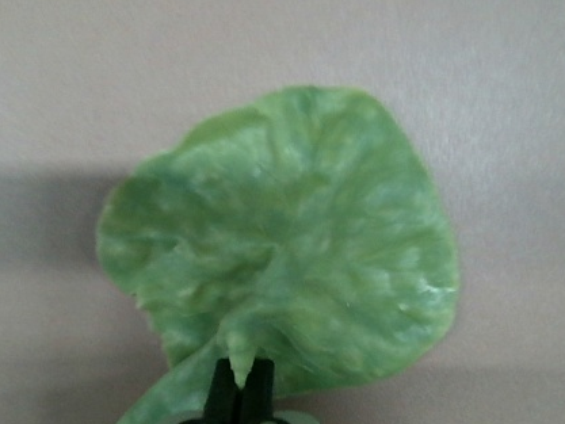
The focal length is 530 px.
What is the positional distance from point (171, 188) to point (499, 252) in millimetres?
102

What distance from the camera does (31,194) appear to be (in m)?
0.163

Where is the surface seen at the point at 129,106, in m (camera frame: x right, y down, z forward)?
(-0.047, -0.033, 0.161)

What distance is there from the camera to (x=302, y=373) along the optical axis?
0.505 ft

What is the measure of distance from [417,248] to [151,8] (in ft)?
0.355

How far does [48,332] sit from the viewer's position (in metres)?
0.167

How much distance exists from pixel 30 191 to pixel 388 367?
122mm

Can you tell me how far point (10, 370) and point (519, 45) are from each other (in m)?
0.189

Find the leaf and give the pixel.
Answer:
[291,256]

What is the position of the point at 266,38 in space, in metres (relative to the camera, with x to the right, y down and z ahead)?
(-0.005, -0.053, 0.159)

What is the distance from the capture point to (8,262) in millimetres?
165

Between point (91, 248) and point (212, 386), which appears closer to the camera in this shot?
point (212, 386)

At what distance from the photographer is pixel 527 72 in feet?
0.519

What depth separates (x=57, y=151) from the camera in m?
0.162

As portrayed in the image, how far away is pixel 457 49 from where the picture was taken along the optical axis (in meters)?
0.158

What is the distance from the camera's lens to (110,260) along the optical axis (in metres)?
0.157
